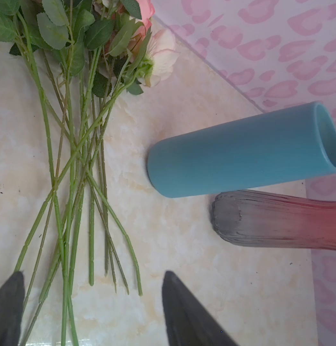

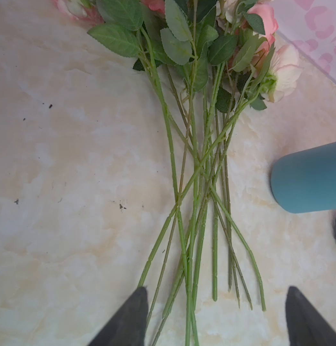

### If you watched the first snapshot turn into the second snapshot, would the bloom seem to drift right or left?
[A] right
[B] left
[A] right

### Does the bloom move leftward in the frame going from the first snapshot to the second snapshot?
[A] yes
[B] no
[B] no

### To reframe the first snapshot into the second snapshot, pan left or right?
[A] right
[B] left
[B] left

